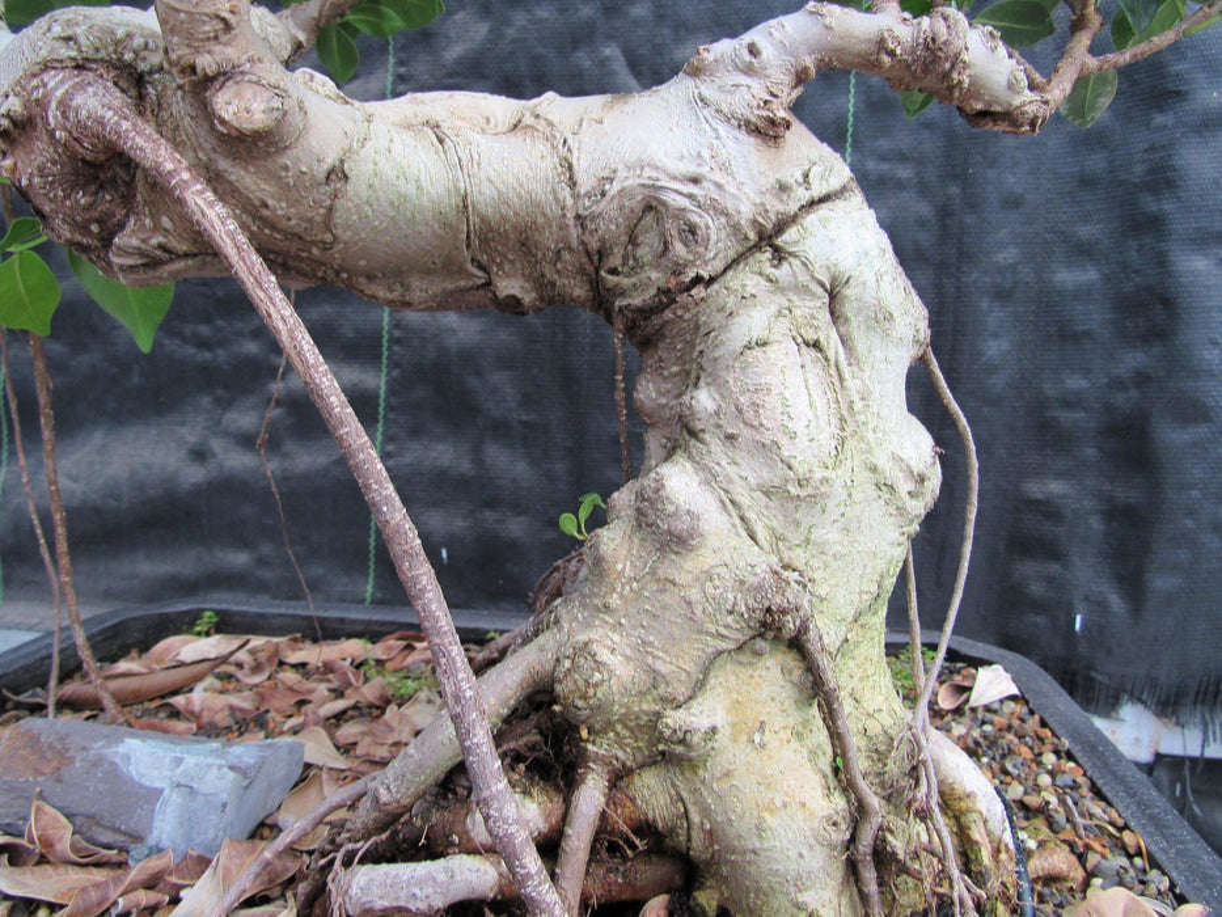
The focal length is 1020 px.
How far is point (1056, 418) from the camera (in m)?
0.715
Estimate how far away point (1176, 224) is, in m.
0.662
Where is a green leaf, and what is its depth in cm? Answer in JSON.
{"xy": [126, 301], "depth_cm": 53.1}
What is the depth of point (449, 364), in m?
0.786
